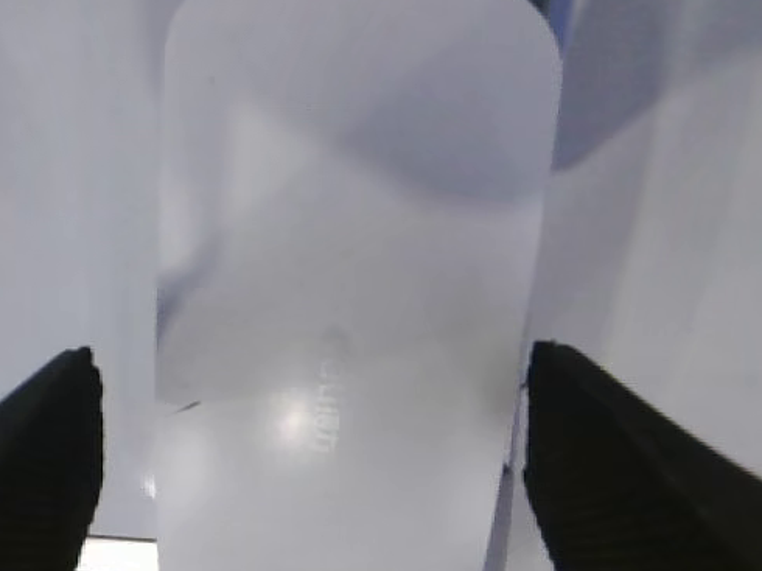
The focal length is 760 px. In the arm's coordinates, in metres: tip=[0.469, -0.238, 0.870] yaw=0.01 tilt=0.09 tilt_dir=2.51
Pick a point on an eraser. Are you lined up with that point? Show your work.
Eraser: pixel (355, 201)
Spot straight below the gripper: (312, 366)
Error right in the picture ~ 0.006 m
Error up in the picture ~ 0.028 m
Picture right, in the arm's axes = (cos(yaw), sin(yaw)) = (cos(0.01), sin(0.01)) = (1.000, 0.010)
Picture up, in the arm's axes = (-sin(yaw), cos(yaw)) = (-0.010, 1.000)
Move = error right * picture right + error up * picture up = 0.006 * (1.000, 0.010) + 0.028 * (-0.010, 1.000) = (0.006, 0.028) m
Goal = tip + move = (0.469, -0.238) + (0.006, 0.028) = (0.475, -0.210) m
Length of the move = sqrt(0.006**2 + 0.028**2) = 0.029 m
Lined up (within 0.02 m)? 0.029 >= 0.02, so no
